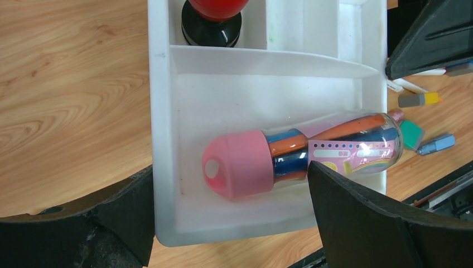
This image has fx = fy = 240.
If depth is the z coordinate along the optical axis, pointing away from the lens, is the depth of the pink cap near column 239, row 150 higher than that of the teal eraser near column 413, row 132? -> no
Suppose a tracker confused the two and placed the teal eraser at the pink cap near column 239, row 150's location. In the image, is its error toward the right or left? -> left
If the teal eraser and the pink cap near column 239, row 150 are sorted by x with reverse=False, which ends up last, the pink cap near column 239, row 150 or the teal eraser? -> the teal eraser
Of the pink cap near column 239, row 150 and the teal eraser, is the teal eraser the one that isn't nearer the camera? -> yes
